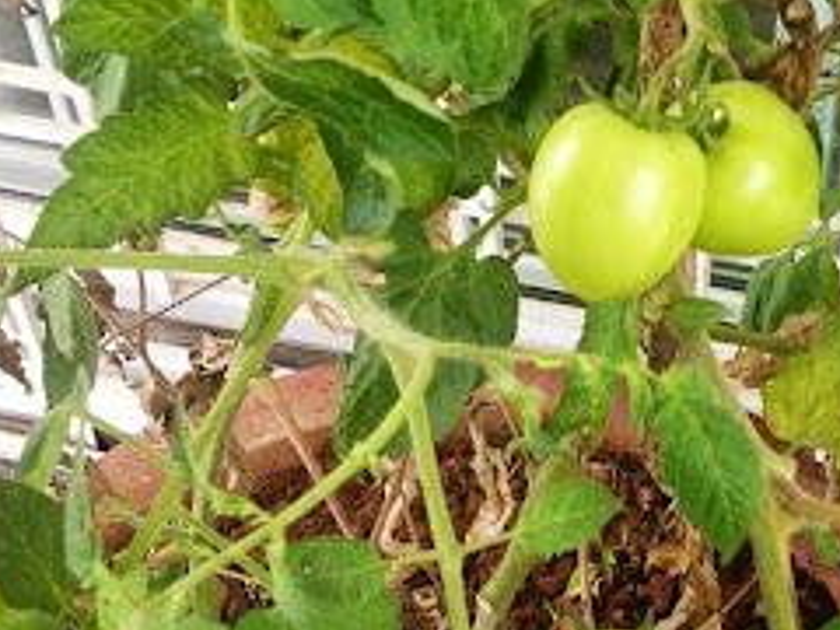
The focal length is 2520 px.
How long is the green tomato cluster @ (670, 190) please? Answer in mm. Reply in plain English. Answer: The true length of the green tomato cluster @ (670, 190), not its pixel size, is 65 mm.
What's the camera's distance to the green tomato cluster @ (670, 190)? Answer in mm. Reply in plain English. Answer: The camera sees the green tomato cluster @ (670, 190) at a depth of 547 mm.
